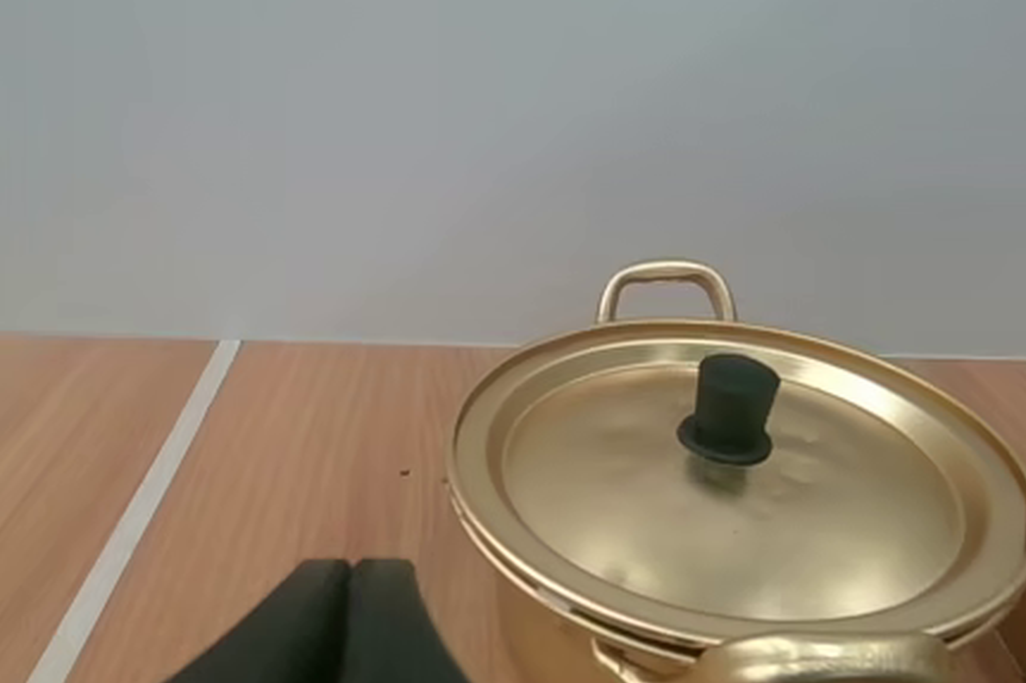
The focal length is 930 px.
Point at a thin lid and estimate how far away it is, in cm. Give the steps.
Position in the image: (689, 481)
Endpoints: (498, 367), (984, 620)
Span in pixels = √((984 - 498)² + (620 - 367)²) = 548 px
Physical span ≈ 16.7 cm
Distance from the camera = focal length × physical span / span in pixels = 930 × 16.7 / 548 = 28.3 cm
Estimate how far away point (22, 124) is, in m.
0.449
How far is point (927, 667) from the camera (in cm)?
18.5
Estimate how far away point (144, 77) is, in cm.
43.3
